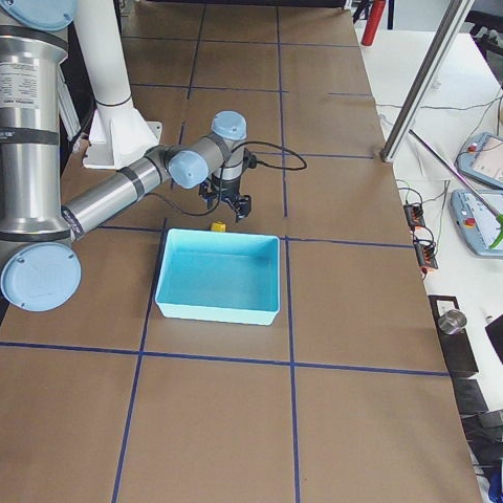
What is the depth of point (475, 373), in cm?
106.7
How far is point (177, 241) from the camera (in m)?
1.174
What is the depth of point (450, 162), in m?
1.548
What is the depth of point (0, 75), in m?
0.567
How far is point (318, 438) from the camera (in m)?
0.907
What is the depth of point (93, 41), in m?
1.102
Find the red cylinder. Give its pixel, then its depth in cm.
(374, 15), 199.7 cm
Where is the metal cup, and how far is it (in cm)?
(452, 322), 108.3 cm
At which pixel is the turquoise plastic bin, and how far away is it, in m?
(224, 277), 1.153 m
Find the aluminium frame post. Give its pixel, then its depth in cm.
(452, 21), 103.0 cm
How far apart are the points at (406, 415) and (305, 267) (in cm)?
46.1
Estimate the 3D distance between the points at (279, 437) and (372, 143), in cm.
113.7
